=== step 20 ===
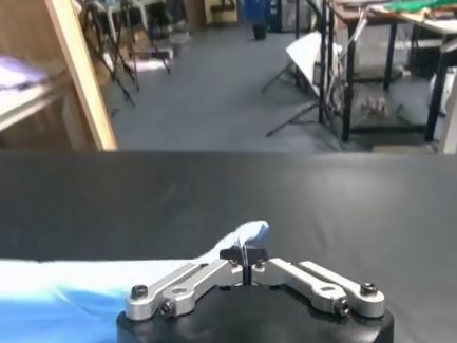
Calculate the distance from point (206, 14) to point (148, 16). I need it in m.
Around 1.75 metres

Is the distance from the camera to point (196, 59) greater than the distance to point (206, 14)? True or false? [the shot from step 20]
False

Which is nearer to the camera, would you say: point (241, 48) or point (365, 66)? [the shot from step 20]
Point (365, 66)

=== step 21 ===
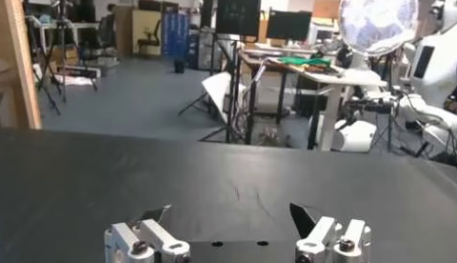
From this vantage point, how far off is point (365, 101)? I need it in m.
Around 1.42 metres

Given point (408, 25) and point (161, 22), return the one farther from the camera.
Point (161, 22)

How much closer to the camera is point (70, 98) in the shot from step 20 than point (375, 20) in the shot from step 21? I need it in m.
0.22 metres

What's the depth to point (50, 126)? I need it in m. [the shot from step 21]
Around 2.72 metres

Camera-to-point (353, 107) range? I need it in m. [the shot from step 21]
Around 1.41 metres

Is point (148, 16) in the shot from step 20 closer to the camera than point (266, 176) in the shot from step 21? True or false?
False

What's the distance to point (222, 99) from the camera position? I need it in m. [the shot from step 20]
Around 3.09 metres

